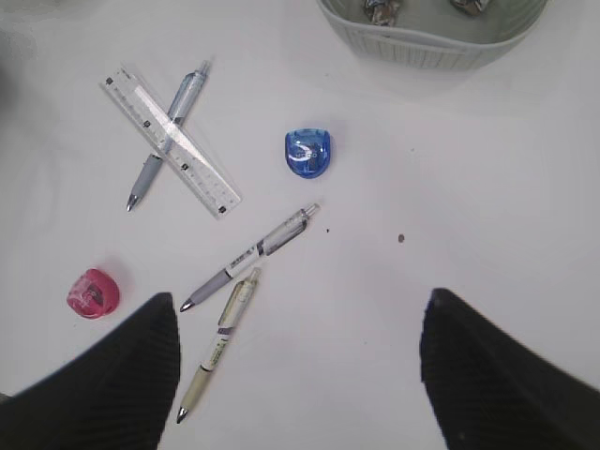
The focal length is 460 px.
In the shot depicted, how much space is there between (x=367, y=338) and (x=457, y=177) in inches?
5.86

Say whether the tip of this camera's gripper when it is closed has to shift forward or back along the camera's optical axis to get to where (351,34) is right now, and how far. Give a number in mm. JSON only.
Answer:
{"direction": "forward", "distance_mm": 189}

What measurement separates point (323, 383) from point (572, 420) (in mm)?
339

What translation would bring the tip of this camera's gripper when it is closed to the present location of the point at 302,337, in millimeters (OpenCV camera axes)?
(1, 84, 266)

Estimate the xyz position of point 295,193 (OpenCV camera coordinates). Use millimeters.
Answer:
(-5, -12, 392)

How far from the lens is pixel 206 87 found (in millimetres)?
410

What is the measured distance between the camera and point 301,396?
0.385m

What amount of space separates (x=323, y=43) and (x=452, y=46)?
0.135 metres

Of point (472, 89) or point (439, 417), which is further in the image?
point (472, 89)

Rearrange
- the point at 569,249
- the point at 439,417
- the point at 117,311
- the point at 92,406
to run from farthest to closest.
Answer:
the point at 117,311
the point at 569,249
the point at 439,417
the point at 92,406

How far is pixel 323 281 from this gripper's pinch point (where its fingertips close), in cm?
26.7

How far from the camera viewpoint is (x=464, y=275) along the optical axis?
1.193 ft

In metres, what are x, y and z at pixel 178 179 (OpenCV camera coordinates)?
(-0.110, -0.025, 0.412)

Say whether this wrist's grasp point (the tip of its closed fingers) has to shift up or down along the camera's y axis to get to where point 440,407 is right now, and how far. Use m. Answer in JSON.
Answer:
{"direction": "down", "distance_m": 0.021}

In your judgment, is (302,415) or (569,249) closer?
(569,249)

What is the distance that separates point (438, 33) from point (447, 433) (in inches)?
13.23

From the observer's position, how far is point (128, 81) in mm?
422

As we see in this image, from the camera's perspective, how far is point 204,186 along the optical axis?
406mm

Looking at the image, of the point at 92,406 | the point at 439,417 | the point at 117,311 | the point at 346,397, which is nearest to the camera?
the point at 92,406

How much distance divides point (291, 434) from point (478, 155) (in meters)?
0.275

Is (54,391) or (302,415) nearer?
(54,391)

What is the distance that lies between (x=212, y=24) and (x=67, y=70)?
0.147 metres

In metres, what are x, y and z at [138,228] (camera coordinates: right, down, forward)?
(-0.148, 0.019, 0.418)

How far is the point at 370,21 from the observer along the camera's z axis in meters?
0.377

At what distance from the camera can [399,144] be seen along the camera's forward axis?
376 mm

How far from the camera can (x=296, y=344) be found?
1.271 feet

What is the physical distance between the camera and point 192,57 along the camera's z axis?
41.3 cm
